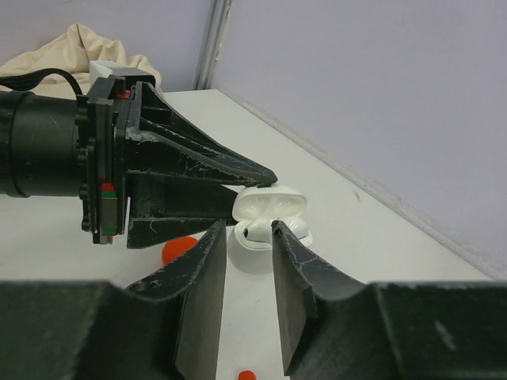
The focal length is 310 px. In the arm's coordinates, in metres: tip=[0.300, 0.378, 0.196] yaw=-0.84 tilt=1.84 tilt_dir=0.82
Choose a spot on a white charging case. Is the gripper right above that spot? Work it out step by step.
White charging case: pixel (274, 207)
Where the gripper would land: (241, 244)
Offset right in the picture ≈ 0.016 m
Offset up in the picture ≈ 0.025 m
Picture right, in the arm's axes = (cos(yaw), sin(yaw)) = (cos(-0.84), sin(-0.84)) = (0.667, -0.745)
Picture up, in the arm's axes = (-sin(yaw), cos(yaw)) = (0.745, 0.667)
Move = offset right × picture right + offset up × picture up = 0.016 × (0.667, -0.745) + 0.025 × (0.745, 0.667) = (0.029, 0.005) m
New position = tip + move = (0.300, 0.378) + (0.029, 0.005) = (0.329, 0.383) m
Distance to move = √(0.029² + 0.005²) = 0.029 m
Lined up (within 0.02 m)? 0.029 ≥ 0.02, so no
